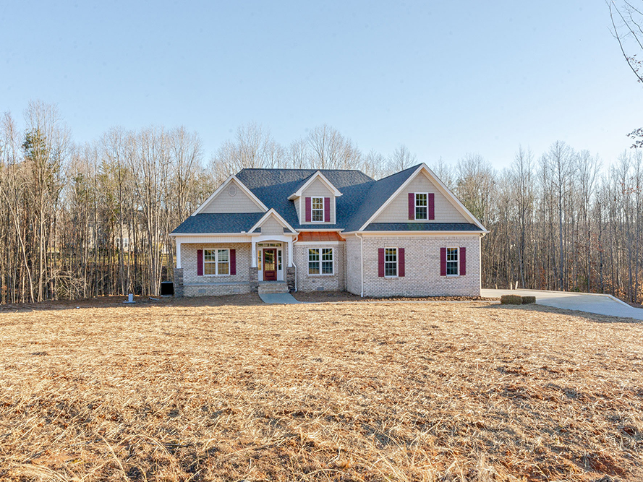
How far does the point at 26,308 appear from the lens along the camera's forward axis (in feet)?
51.4

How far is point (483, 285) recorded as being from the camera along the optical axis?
120 feet

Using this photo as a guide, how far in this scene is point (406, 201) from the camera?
64.2 feet

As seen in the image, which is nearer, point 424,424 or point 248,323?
point 424,424

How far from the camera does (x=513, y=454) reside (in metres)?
3.67

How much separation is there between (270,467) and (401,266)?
16.5 m

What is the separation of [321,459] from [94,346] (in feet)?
20.2

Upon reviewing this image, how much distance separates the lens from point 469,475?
332 cm

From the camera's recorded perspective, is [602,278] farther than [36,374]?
Yes

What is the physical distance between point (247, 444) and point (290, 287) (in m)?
16.4

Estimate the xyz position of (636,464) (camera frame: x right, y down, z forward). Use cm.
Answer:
(275, 195, 354)

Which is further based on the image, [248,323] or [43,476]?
[248,323]

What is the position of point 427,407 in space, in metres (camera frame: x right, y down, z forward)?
(1.22, 1.92, 4.71)

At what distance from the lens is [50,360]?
6807 mm

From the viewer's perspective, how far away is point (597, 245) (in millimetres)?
31982

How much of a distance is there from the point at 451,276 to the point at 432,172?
5065 mm

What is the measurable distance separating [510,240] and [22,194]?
39133 millimetres

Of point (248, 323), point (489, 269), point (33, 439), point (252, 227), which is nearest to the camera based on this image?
point (33, 439)

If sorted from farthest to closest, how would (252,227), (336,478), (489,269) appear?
(489,269)
(252,227)
(336,478)

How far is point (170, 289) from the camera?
67.6ft

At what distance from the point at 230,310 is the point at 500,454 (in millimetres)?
11360

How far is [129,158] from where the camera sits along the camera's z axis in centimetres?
3096

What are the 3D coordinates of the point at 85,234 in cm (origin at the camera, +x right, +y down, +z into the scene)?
(-1697, -47, 2984)
